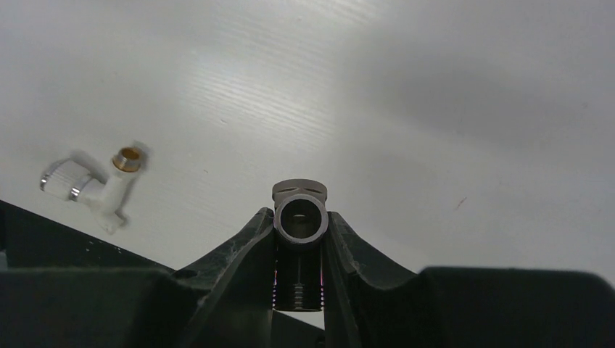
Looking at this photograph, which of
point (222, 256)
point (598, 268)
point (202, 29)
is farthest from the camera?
point (598, 268)

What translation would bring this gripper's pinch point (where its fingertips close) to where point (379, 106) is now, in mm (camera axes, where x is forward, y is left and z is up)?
(105, -63, 72)

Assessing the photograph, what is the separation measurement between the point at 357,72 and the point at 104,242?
0.353 meters

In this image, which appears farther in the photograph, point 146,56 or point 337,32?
point 146,56

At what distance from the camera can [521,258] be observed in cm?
28.9

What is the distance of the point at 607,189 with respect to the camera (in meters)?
0.251

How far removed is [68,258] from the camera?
39.6cm

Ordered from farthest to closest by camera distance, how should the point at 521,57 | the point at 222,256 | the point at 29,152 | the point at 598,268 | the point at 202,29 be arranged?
the point at 29,152, the point at 598,268, the point at 202,29, the point at 521,57, the point at 222,256

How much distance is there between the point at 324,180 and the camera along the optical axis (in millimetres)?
289

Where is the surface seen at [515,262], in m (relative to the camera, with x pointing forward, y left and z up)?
(0.292, -0.198, -0.084)

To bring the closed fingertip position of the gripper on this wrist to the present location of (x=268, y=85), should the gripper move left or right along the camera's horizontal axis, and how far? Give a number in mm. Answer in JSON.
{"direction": "left", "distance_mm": 28}

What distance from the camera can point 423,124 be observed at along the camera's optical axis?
0.254m

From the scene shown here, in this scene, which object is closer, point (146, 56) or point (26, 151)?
point (146, 56)

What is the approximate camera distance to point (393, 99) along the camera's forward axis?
250 mm

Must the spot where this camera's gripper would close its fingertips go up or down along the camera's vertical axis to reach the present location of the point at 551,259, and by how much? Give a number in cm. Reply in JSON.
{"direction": "down", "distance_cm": 6.1}

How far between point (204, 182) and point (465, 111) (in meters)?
0.244

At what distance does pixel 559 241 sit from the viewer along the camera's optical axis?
276mm

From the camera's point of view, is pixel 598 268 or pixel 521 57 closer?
pixel 521 57

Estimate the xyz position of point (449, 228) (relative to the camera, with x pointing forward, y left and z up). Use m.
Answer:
(0.289, -0.134, -0.052)

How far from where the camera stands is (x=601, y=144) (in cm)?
23.8

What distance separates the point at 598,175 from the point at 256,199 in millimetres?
291

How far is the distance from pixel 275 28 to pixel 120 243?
30.8 cm

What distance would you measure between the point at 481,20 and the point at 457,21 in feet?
0.054

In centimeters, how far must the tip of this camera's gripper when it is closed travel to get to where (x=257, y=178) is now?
15.9

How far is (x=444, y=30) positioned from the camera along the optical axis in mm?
225

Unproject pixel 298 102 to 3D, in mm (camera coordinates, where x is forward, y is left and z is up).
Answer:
(264, 6, 59)

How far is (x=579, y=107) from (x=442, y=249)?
15.8 cm
